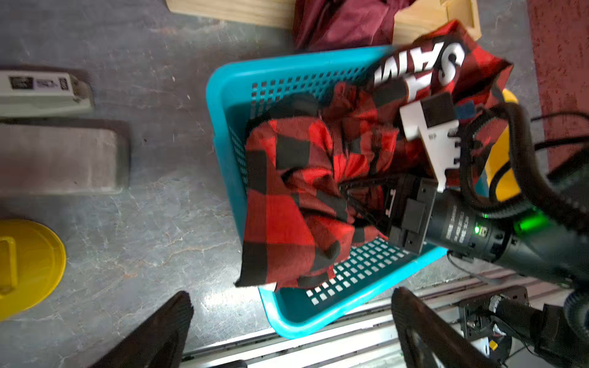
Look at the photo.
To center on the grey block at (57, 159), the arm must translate left.
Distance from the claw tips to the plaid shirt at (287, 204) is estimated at 6.9 cm.
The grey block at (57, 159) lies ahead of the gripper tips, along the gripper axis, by 13.7 cm.
